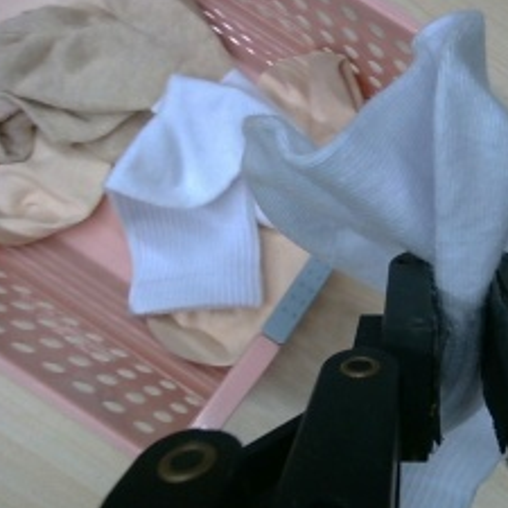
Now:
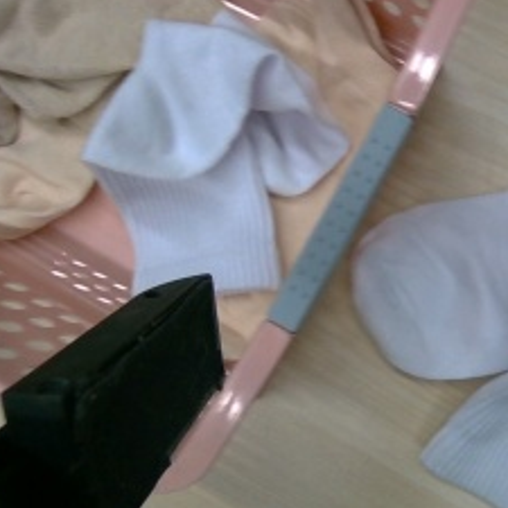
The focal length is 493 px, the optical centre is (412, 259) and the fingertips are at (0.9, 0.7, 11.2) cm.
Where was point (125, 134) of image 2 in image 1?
[144, 168]
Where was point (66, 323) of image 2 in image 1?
[69, 325]
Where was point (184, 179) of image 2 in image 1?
[187, 208]
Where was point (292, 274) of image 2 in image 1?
[285, 297]
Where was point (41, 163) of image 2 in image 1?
[53, 180]
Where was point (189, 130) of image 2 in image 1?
[197, 168]
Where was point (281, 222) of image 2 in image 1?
[266, 250]
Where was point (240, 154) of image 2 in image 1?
[237, 190]
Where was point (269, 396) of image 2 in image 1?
[243, 401]
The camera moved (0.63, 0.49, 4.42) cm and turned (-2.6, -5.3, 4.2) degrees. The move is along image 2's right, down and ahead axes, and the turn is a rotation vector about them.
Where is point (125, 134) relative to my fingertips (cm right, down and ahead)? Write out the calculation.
In image 1: (144, 168)
Lens distortion: small
Corrected for the turn = (144, 168) rotated by (2.6, 5.3, -4.2) degrees = (192, 167)
Parallax in x = 192 - 125 = 67 px
Pixels from centre = 192 - 412 = -220 px
Depth = (focal length * move right - pixels from centre * move ahead) / parallax = (493 * 0.63 - (-220) * 4.42) / 67 = (310.59 - (-972.4)) / 67 = 1282.99 / 67 = 19.1 cm
Right of the camera = (x - centre x) * depth / focal length = (125 - 412) * 19.1 / 493 = -11.1 cm
Down from the camera = (y - centre y) * depth / focal length = (134 - 259) * 19.1 / 493 = -4.8 cm
Offset = (right, down, depth) - fingertips = (-11.1, -4.8, 19.1) - (0.9, 0.7, 11.2) = (-12.0, -5.5, 7.9) cm
Would the fingertips close on that exact spot? no
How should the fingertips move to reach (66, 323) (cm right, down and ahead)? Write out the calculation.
In image 1: (69, 325)
Lens distortion: small
Corrected for the turn = (69, 325) rotated by (2.6, 5.3, -4.2) degrees = (139, 321)
Parallax in x = 139 - 66 = 73 px
Pixels from centre = 139 - 412 = -273 px
Depth = (focal length * move right - pixels from centre * move ahead) / parallax = (493 * 0.63 - (-273) * 4.42) / 73 = (310.59 - (-1206.66)) / 73 = 1517.25 / 73 = 20.8 cm
Right of the camera ≈ -14.8 cm
Down from the camera ≈ 2.8 cm
Offset = (right, down, depth) - fingertips = (-14.8, 2.8, 20.8) - (0.9, 0.7, 11.2) = (-15.7, 2.1, 9.6) cm
Would the fingertips close on that exact spot? no
